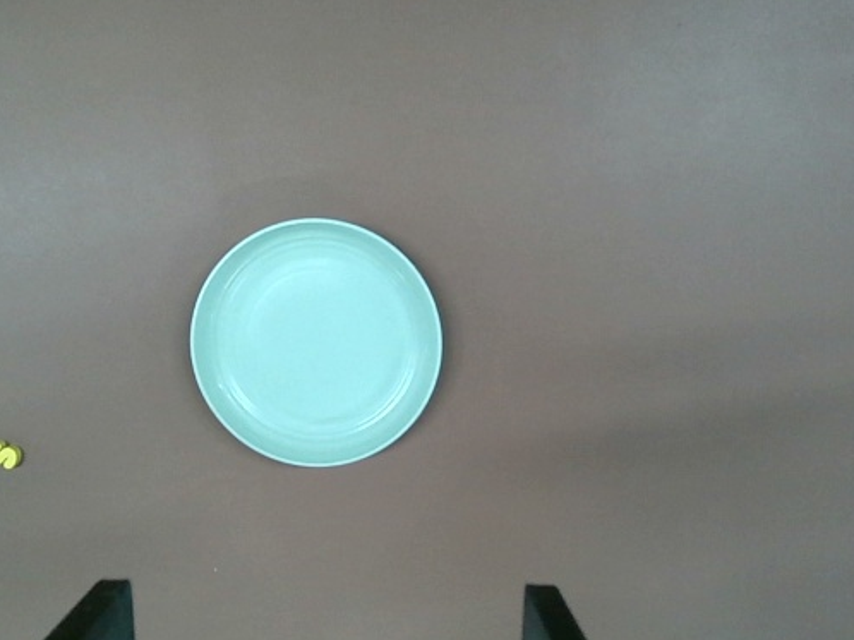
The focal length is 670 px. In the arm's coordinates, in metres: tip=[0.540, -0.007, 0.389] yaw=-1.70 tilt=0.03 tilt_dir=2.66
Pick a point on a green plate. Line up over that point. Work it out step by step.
Green plate: pixel (318, 344)
Where the gripper would land: (365, 361)
Offset right in the picture ≈ -0.039 m
Offset up in the picture ≈ 0.015 m
Picture right, in the arm's axes = (cos(yaw), sin(yaw)) = (cos(-1.70), sin(-1.70)) = (-0.129, -0.992)
Picture up, in the arm's axes = (-sin(yaw), cos(yaw)) = (0.992, -0.129)
Move = offset right · picture right + offset up · picture up = -0.039 · (-0.129, -0.992) + 0.015 · (0.992, -0.129) = (0.020, 0.037) m
Target = tip + move = (0.540, -0.007) + (0.020, 0.037) = (0.560, 0.030) m
Distance to move = √(0.020² + 0.037²) = 0.042 m
Lined up already (within 0.02 m)? 0.042 ≥ 0.02, so no
